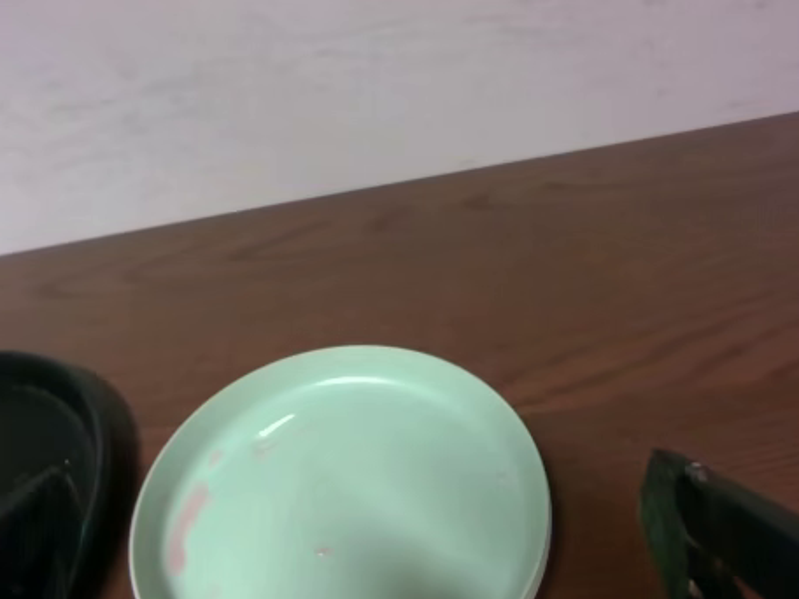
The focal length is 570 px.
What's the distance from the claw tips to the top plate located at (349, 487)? approximately 7.4 in
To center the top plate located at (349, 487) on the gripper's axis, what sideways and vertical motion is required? right: 0.1 in; down: 4.9 in
